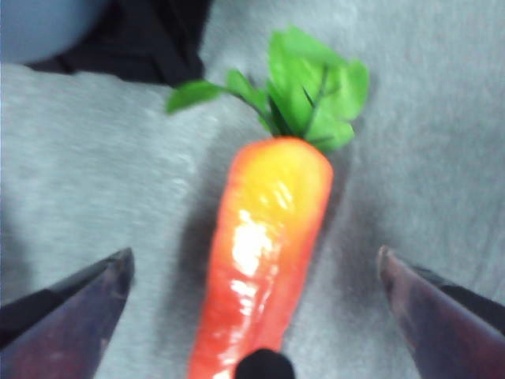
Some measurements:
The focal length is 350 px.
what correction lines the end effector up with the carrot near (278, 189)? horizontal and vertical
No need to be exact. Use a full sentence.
In the plane perpendicular to the gripper's axis, the tool must move to align with the carrot near (278, 189) by 1 centimeter right and 3 centimeters up.
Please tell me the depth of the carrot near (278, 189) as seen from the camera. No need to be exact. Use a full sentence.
Seen from the camera, the carrot near (278, 189) lies at a depth of 12 centimeters.
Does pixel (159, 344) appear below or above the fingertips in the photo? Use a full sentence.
In the photo, pixel (159, 344) is below the fingertips.
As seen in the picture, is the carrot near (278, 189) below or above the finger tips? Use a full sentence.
The carrot near (278, 189) appears above the finger tips in the picture.
